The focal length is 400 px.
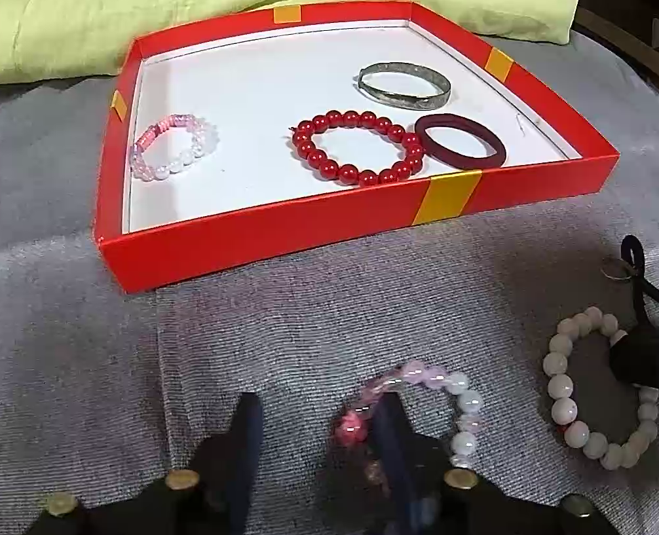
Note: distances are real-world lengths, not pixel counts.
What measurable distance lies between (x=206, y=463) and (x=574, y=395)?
12.9 centimetres

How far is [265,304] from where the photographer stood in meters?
0.147

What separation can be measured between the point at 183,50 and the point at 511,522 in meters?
0.373

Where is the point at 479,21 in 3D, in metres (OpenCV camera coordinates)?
(0.163, -0.270, 0.357)

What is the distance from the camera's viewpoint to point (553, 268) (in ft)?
0.533

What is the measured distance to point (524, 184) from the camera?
6.76 inches

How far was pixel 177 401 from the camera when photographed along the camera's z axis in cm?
12.2

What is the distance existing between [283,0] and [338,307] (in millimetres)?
315

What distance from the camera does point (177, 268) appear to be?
145 mm

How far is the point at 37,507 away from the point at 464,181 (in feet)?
0.665

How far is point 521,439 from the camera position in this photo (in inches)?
4.56

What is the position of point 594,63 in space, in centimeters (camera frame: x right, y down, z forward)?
(35.2, -27.9, 39.9)

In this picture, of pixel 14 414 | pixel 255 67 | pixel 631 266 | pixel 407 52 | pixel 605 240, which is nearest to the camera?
pixel 14 414

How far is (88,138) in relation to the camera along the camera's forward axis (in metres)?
0.226

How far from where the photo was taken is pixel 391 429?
0.098m

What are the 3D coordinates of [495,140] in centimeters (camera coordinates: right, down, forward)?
(9.4, -7.4, 20.8)

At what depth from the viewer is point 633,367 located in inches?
4.77

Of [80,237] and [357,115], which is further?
[357,115]

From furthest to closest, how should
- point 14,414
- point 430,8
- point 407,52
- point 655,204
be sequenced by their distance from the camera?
point 430,8, point 407,52, point 655,204, point 14,414

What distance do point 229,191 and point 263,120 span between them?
6.4cm

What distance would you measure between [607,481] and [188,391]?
0.507 feet

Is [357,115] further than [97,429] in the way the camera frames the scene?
Yes

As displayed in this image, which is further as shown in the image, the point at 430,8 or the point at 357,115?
the point at 430,8
